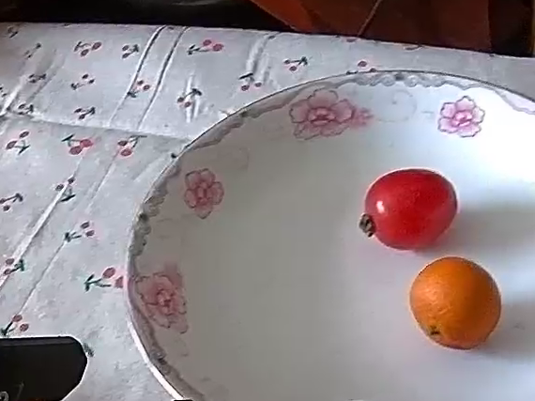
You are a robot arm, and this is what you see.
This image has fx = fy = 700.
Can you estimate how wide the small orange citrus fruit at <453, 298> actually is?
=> Maybe 3.0 centimeters.
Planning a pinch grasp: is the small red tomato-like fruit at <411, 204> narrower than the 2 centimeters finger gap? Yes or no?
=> No
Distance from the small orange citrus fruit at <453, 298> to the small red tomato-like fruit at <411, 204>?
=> About 4.6 centimeters apart.
